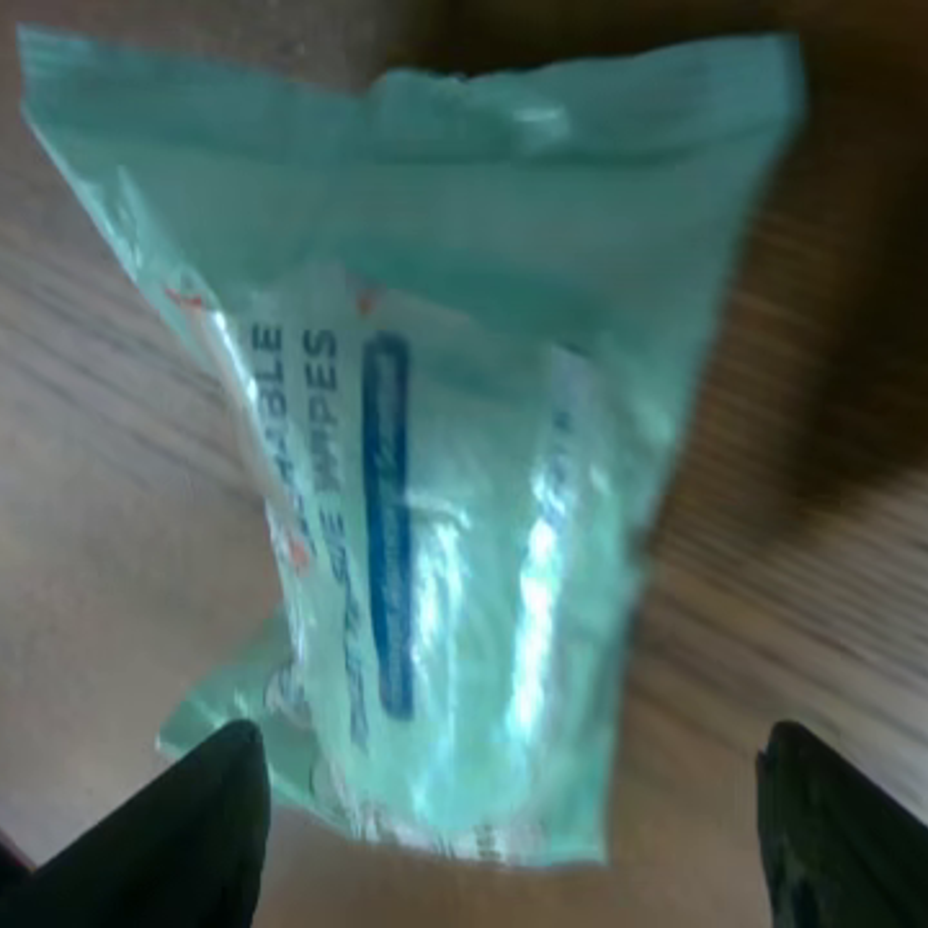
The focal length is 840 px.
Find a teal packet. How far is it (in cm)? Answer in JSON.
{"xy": [426, 248], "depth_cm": 8.4}
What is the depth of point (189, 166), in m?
0.089
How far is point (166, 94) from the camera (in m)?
0.092
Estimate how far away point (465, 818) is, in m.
0.117
